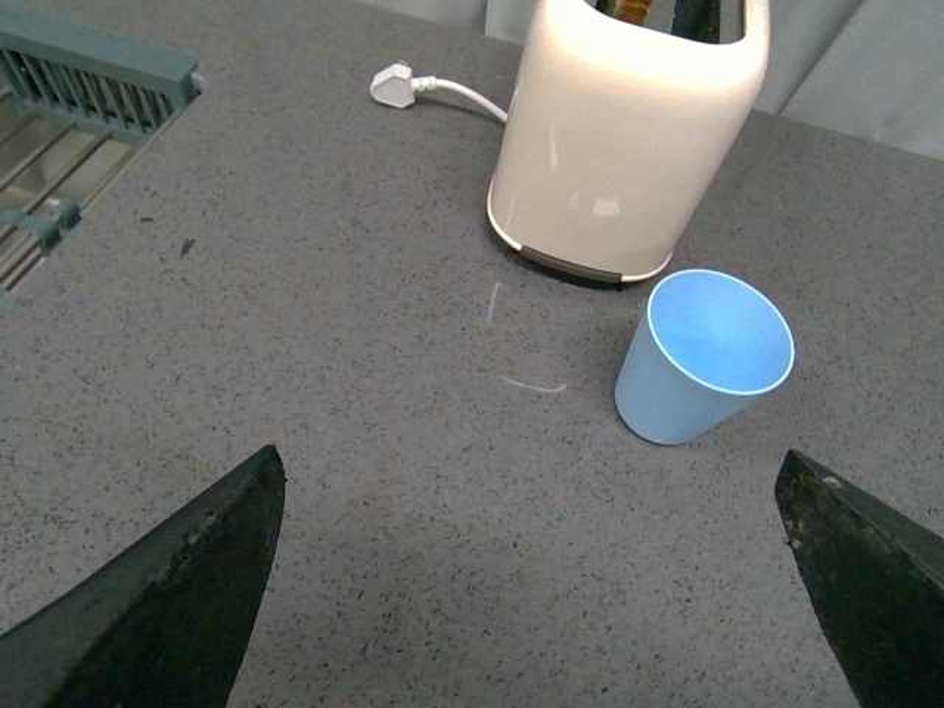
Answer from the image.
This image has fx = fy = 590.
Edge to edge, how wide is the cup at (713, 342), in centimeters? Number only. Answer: 9.8
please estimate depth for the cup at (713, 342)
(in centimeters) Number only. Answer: 34.4
